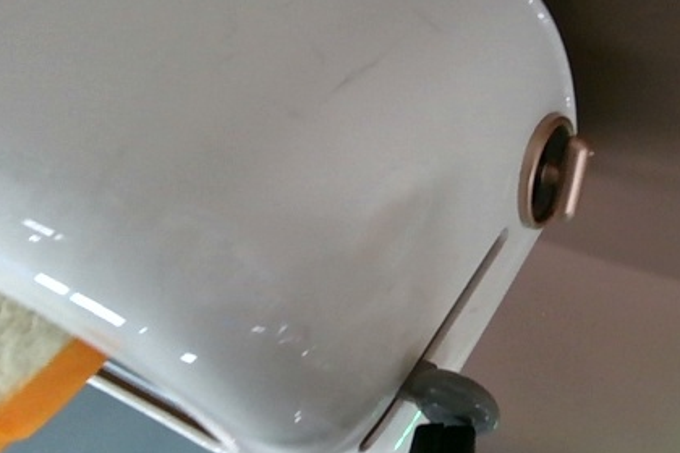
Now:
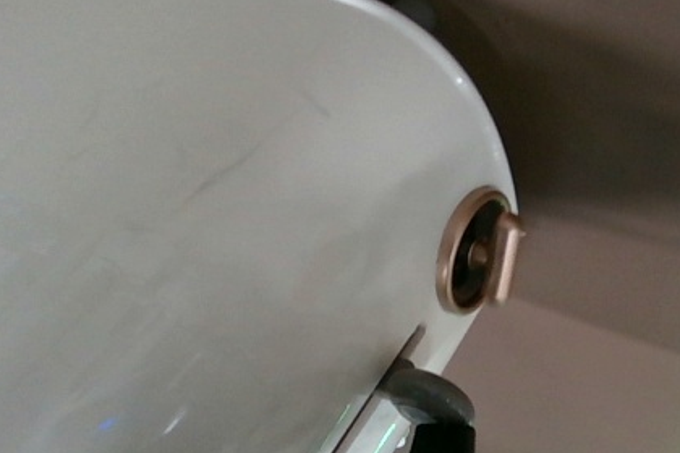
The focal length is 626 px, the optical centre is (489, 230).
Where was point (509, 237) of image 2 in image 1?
[578, 157]
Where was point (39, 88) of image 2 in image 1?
[174, 10]
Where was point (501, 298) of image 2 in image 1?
[569, 213]
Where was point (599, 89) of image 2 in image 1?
[660, 27]
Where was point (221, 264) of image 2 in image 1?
[363, 146]
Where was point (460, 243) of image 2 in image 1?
[539, 161]
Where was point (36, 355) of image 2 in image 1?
[221, 208]
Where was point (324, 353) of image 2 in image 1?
[441, 234]
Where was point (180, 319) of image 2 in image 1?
[334, 188]
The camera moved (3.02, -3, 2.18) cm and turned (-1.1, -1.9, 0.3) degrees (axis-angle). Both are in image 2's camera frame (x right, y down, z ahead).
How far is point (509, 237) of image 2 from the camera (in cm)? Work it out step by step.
Match in image 1: (578, 157)
Lens distortion: small
Corrected for the turn = (578, 157) rotated by (1.1, 1.9, -0.3) degrees = (599, 144)
Disparity in y = 144 - 237 = -93 px
Pixels from centre = 144 - 230 = -86 px
Depth = (focal length · move down - pixels from centre · move ahead) / disparity = (626 · (-3) - (-86) · 2.18) / (-93) = (-1878 - (-187.48)) / (-93) = -1690.52 / (-93) = 18.2 cm
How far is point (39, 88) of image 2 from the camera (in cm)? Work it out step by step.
Match in image 1: (174, 10)
Lens distortion: small
Corrected for the turn = (174, 10) rotated by (1.1, 1.9, -0.3) degrees = (196, 2)
Disparity in x = 196 - 39 = 157 px
Pixels from centre = 196 - 489 = -293 px
Depth = (focal length · move right - pixels from centre · move ahead) / disparity = (626 · 3.02 - (-293) · 2.18) / 157 = (1890.52 - (-638.74)) / 157 = 2529.26 / 157 = 16.1 cm
